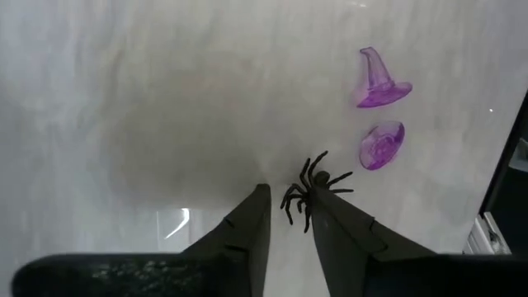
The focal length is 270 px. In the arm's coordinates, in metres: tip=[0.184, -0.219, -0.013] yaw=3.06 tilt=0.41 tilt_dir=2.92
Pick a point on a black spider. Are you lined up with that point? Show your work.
Black spider: at (313, 189)
Going straight down, the gripper lands at: (291, 197)
Offset right in the image ≈ 0.005 m
Offset up in the image ≈ 0.006 m
Image right, in the arm's axes = (cos(yaw), sin(yaw)) = (cos(3.06), sin(3.06)) = (-0.997, 0.082)
Image up, in the arm's axes = (-sin(yaw), cos(yaw)) = (-0.082, -0.997)
Move = offset right × image right + offset up × image up = 0.005 × (-0.997, 0.082) + 0.006 × (-0.082, -0.997) = (-0.005, -0.006) m
Target = tip + move = (0.184, -0.219) + (-0.005, -0.006) = (0.179, -0.225) m
Distance to move = √((-0.005)² + (-0.006)²) = 0.008 m
Lined up (within 0.02 m)? 0.008 < 0.02, so yes
